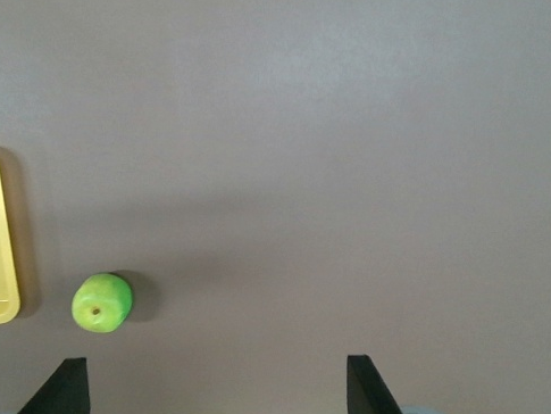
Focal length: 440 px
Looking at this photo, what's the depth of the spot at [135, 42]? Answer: roughly 23.0 in
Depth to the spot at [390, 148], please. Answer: roughly 24.2 in
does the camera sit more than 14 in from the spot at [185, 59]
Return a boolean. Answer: true
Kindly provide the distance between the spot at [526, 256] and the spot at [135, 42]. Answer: roughly 24.6 in
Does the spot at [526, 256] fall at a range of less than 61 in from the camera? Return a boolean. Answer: true
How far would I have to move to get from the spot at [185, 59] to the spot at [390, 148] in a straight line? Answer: roughly 12.0 in
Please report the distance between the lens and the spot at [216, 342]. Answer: roughly 26.3 in
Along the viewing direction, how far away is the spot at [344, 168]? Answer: roughly 24.4 in
